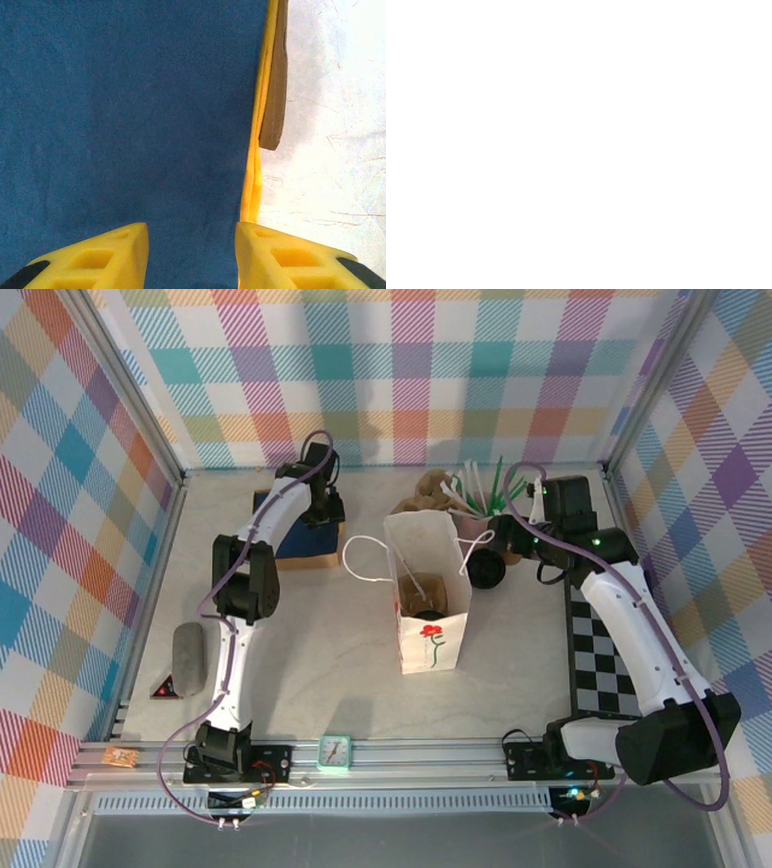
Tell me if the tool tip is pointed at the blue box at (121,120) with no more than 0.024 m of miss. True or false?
False.

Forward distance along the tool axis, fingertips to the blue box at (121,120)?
The blue box at (121,120) is 0.017 m ahead.

